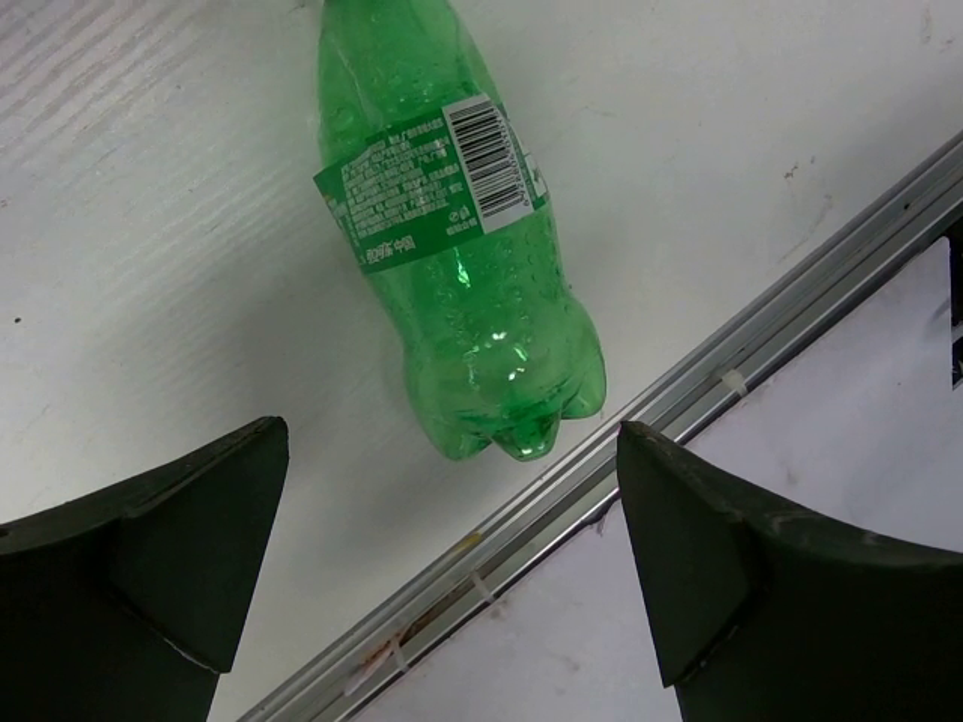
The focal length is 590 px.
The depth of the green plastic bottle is 0.139 meters.
